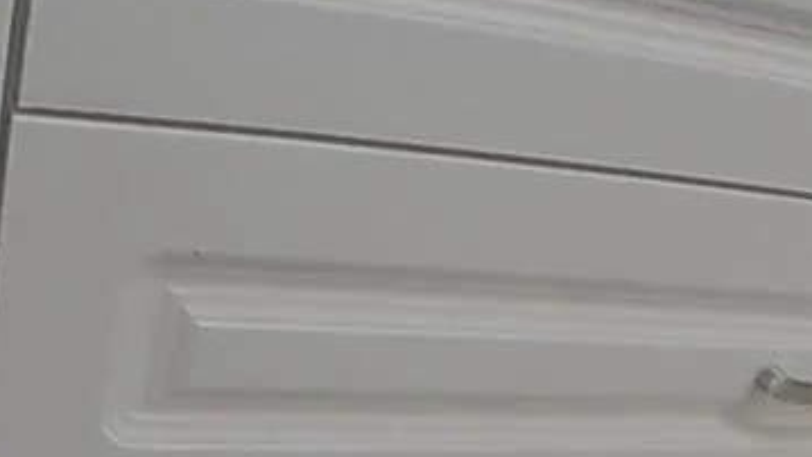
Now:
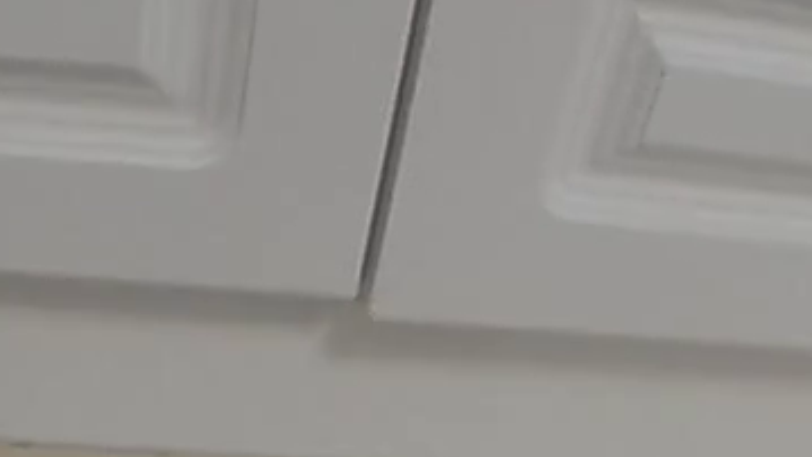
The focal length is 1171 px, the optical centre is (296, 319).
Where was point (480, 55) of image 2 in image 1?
[40, 330]
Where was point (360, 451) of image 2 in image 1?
out of view
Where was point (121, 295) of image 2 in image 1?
out of view
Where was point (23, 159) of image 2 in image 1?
out of view
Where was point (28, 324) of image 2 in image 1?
out of view
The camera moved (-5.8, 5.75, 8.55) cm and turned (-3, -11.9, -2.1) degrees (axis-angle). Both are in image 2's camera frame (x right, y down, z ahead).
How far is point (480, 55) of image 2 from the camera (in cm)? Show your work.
In image 1: (40, 330)
Lens distortion: small
Corrected for the turn = (40, 330) rotated by (3, 11.9, 2.1) degrees = (288, 264)
Disparity in y = 264 - 55 = 209 px
Pixels from centre = 264 - 319 = -55 px
Depth = (focal length * move down - pixels from centre * move ahead) / disparity = (1171 * 5.75 - (-55) * 8.55) / 209 = (6733.25 - (-470.25)) / 209 = 7203.5 / 209 = 34.5 cm
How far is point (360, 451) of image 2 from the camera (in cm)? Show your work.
In image 1: out of view, so can't triangulate
Depth by eye ≈ 44.0 cm
